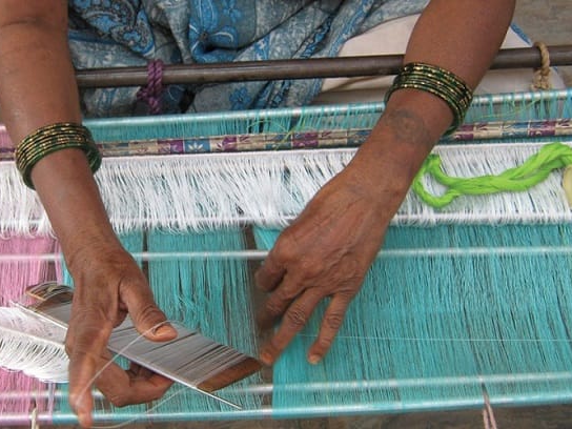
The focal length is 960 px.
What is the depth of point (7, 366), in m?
0.829
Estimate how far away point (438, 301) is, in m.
0.848
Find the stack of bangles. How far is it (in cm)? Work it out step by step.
Location: (54, 144)
Endpoints: (16, 156), (93, 139)
Size in pixels = √((93 − 16)² + (156 − 139)²) = 79 px
Real size ≈ 6.3 cm
Depth = focal length × real size ÷ size in pixels = 960 × 6.3 ÷ 79 = 76.6 cm
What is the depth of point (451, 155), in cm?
88.7
